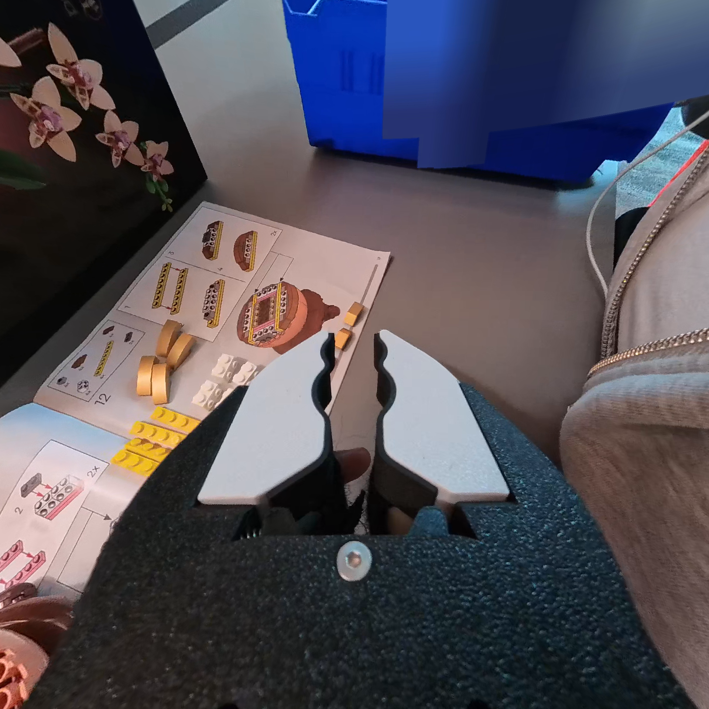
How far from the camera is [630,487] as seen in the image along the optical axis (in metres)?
0.138

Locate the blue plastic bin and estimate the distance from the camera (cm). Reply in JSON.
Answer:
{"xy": [338, 84], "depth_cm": 24.1}

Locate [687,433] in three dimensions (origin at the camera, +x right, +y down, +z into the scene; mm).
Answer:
(125, 30, 111)

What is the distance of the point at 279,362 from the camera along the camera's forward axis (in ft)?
0.347

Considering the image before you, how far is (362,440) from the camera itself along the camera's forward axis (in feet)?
0.609

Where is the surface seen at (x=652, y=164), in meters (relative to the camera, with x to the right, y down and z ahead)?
(1.112, -0.709, 1.111)

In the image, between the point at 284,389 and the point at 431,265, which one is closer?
the point at 284,389

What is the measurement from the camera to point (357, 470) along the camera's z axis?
0.576 ft

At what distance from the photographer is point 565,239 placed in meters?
0.266

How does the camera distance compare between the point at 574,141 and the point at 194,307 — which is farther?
the point at 574,141

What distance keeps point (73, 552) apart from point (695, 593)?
27.6cm

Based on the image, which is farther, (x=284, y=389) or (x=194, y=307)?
(x=194, y=307)

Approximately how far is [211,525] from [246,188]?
0.297 m

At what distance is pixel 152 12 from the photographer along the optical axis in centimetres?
41.8

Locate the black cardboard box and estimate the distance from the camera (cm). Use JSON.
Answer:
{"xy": [69, 126], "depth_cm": 17.0}

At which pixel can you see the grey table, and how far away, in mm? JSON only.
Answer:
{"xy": [479, 268], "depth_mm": 248}

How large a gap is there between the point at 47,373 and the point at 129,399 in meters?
0.061

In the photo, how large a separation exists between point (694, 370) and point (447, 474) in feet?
0.365

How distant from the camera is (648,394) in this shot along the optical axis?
115 millimetres

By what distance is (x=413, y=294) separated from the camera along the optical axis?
9.23 inches

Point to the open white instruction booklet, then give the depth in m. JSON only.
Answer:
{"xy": [245, 291], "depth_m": 0.228}
